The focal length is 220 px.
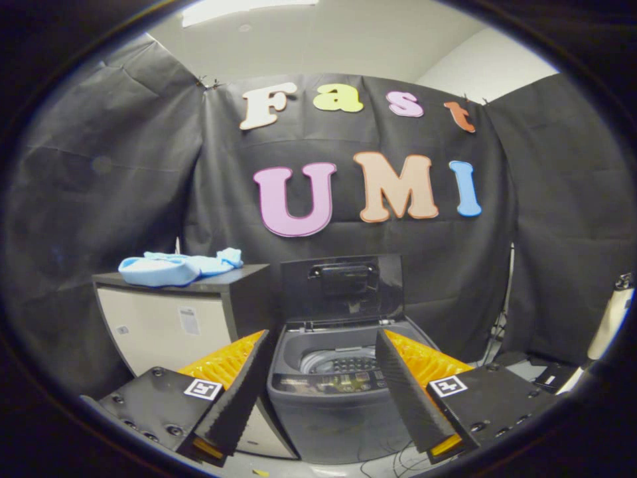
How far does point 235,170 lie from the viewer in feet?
2.505

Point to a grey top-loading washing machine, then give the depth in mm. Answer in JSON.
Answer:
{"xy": [330, 398], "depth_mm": 258}

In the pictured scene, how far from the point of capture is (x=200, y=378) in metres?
0.070

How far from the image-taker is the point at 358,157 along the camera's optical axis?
29.54 inches

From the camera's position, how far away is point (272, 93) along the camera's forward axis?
78.0 centimetres

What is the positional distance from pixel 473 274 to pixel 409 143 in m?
0.694

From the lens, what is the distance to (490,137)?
2.585ft

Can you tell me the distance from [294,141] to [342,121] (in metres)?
0.227

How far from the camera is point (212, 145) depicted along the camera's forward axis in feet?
2.422

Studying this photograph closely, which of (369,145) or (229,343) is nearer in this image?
(229,343)

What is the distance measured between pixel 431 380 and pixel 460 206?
909 mm

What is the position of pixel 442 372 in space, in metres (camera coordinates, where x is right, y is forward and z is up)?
(0.058, 0.071, -0.072)

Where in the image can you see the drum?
(340, 362)

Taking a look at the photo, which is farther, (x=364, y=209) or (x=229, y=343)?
(x=364, y=209)

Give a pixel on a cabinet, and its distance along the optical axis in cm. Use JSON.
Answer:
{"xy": [164, 318], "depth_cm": 27.0}

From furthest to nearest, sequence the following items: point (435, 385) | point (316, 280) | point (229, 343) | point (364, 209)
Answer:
1. point (364, 209)
2. point (316, 280)
3. point (229, 343)
4. point (435, 385)

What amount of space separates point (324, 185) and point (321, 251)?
267 mm

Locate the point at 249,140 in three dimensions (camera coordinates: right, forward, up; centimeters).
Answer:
(-28.3, 76.7, 45.9)

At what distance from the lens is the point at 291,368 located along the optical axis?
13.56 inches

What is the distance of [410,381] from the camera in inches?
2.68
